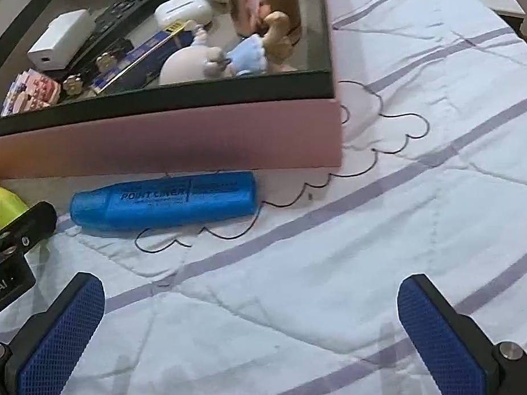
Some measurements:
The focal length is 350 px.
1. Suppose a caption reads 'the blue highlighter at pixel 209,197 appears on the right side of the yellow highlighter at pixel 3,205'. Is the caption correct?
yes
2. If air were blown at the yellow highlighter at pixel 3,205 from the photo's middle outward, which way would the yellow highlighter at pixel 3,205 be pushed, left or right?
left
